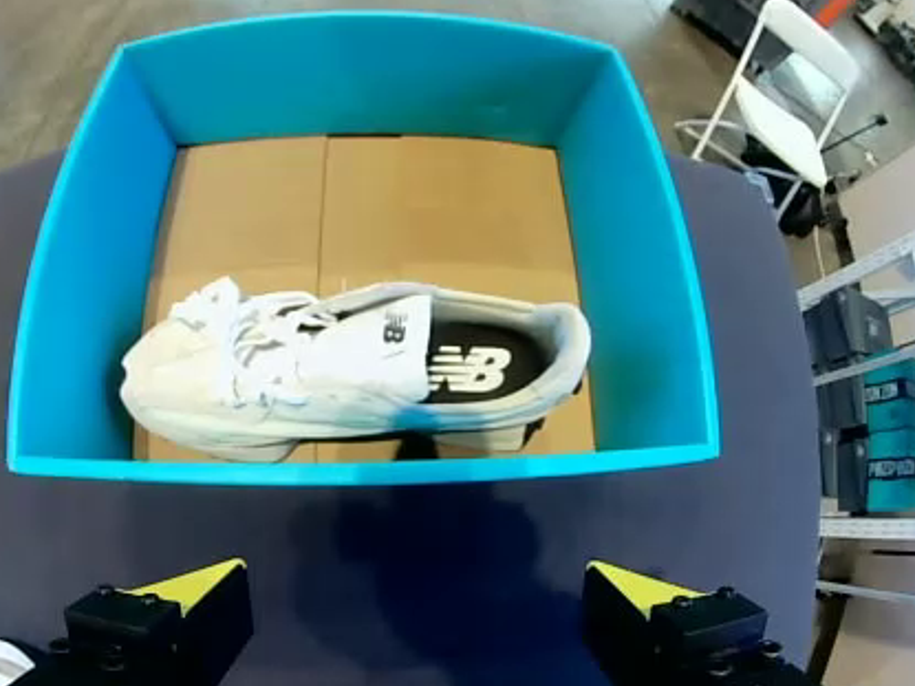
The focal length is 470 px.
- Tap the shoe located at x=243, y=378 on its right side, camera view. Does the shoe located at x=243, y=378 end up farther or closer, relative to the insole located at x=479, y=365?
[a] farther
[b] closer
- a
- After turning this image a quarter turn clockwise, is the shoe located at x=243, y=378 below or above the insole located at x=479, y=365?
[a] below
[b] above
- b
